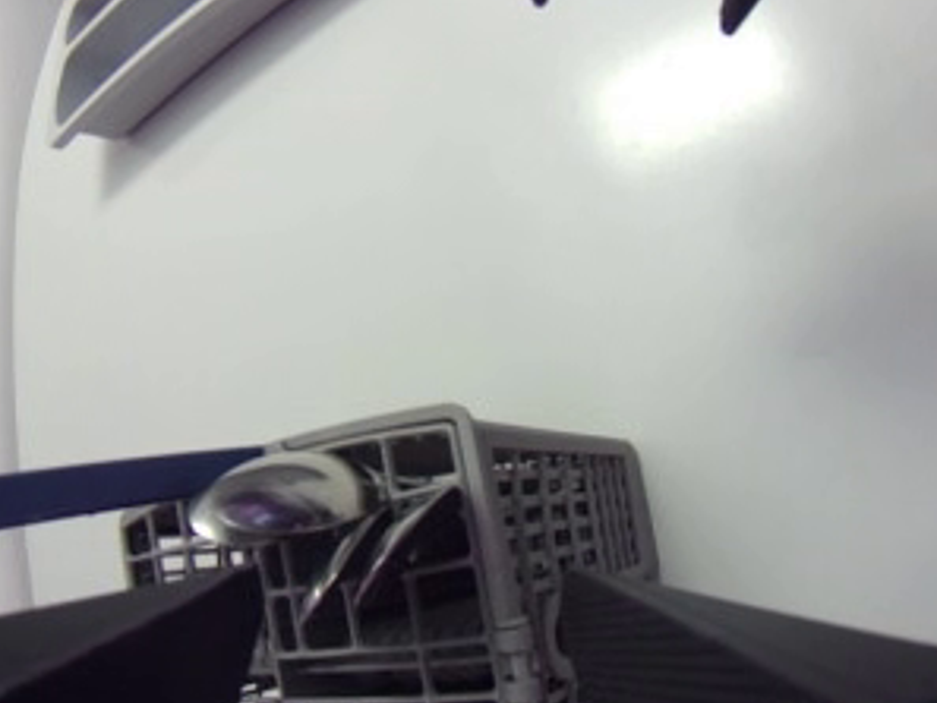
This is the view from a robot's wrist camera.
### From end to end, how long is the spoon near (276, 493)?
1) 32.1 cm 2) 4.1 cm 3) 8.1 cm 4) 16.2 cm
2)

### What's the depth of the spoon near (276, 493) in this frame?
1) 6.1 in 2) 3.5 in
1)

